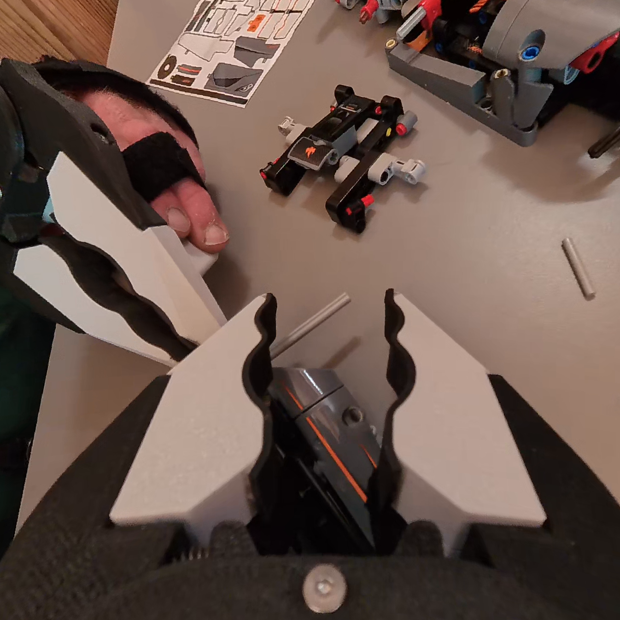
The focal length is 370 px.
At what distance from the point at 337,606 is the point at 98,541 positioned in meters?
0.04

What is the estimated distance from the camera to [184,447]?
0.240 ft

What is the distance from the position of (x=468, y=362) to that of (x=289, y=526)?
0.290 ft

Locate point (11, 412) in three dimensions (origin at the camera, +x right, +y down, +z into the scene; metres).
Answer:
(-0.204, 0.072, 0.263)

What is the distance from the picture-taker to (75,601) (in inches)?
1.99

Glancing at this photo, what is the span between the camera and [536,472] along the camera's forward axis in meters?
0.07

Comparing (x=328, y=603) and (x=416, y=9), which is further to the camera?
(x=416, y=9)

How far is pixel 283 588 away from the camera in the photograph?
1.87 inches

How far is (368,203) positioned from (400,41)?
3.76 inches

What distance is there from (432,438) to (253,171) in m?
0.21

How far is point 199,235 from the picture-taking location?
0.18m

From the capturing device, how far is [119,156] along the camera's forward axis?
0.489 ft

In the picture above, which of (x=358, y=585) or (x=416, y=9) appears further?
(x=416, y=9)

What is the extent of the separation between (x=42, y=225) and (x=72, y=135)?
5.3 centimetres

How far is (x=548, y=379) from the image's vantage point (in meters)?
0.12

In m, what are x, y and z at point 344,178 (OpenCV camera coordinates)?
(0.018, -0.065, 0.189)

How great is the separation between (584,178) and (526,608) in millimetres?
157

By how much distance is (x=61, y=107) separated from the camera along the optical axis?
0.14m

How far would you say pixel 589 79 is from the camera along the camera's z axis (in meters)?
0.14

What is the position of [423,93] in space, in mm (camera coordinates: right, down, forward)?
(60, -113, 199)
